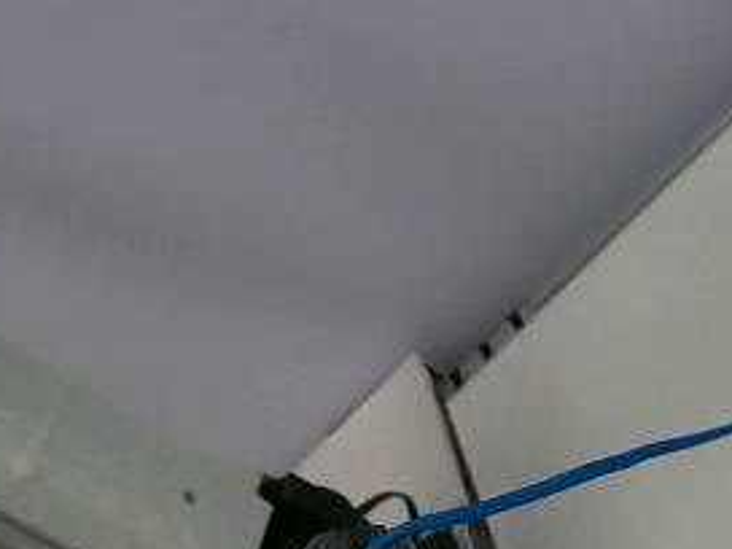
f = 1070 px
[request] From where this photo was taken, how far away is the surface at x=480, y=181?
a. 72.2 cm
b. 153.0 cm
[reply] a. 72.2 cm
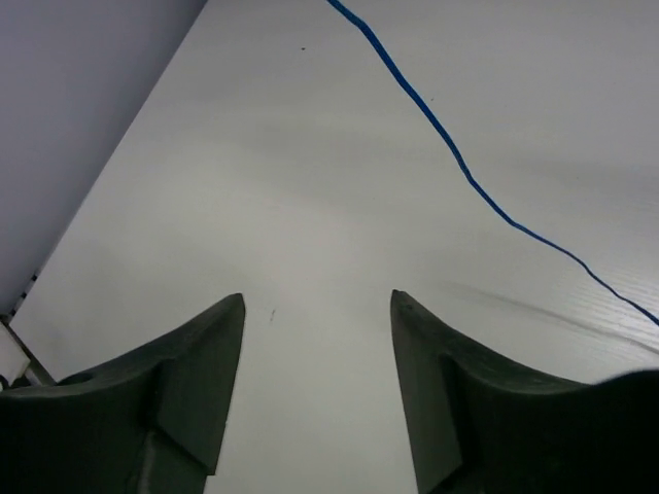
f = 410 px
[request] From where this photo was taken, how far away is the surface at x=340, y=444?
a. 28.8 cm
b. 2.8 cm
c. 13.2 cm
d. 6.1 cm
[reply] a. 28.8 cm
